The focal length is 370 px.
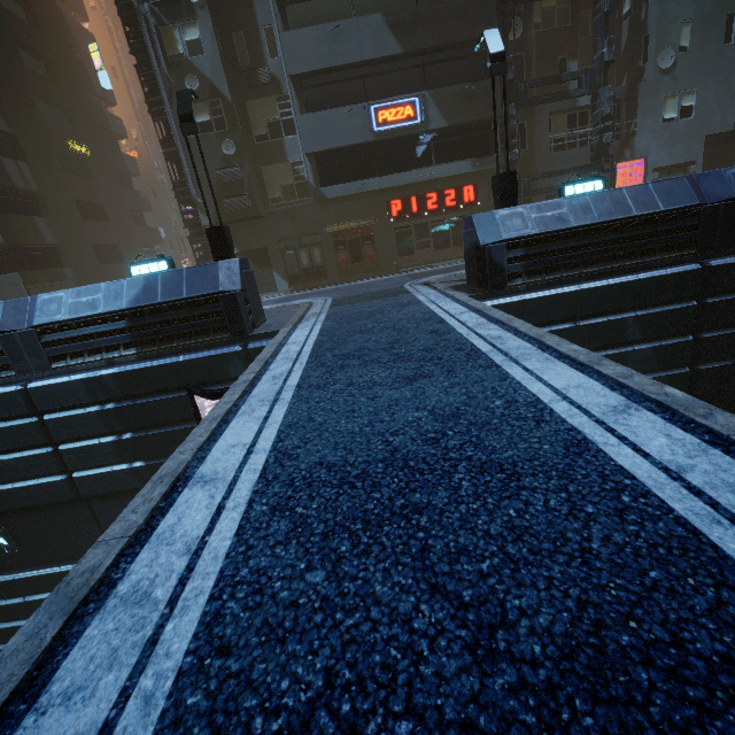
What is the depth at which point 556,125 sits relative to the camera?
20.1m

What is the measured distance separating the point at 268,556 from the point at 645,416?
3221mm

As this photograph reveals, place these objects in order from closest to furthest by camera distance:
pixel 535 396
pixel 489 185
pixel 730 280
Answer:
pixel 535 396
pixel 730 280
pixel 489 185

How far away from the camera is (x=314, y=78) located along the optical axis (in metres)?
16.1

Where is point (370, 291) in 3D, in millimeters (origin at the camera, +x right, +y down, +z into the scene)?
(112, -2982, 14352)

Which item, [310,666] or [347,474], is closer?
[310,666]

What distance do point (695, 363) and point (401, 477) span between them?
1172cm

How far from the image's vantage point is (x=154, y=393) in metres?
10.1

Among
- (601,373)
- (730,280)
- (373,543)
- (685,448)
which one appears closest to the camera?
(373,543)

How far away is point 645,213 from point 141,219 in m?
37.6

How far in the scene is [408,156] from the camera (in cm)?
1719

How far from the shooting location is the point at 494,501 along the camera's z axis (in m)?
2.47

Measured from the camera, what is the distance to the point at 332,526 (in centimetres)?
251

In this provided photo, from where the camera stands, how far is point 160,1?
15.8 metres

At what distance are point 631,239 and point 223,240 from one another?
11529mm

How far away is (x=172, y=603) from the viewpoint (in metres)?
2.14

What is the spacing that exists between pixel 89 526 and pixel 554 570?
46.1 feet

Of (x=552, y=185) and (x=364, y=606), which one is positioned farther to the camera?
(x=552, y=185)

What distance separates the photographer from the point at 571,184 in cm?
1053

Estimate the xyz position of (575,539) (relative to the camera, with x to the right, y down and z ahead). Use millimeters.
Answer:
(1181, 973, 2082)

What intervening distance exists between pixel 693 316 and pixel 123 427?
15.7m

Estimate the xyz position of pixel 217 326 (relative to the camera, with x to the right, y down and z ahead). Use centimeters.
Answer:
(-411, -112, 1007)

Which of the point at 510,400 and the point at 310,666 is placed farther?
the point at 510,400
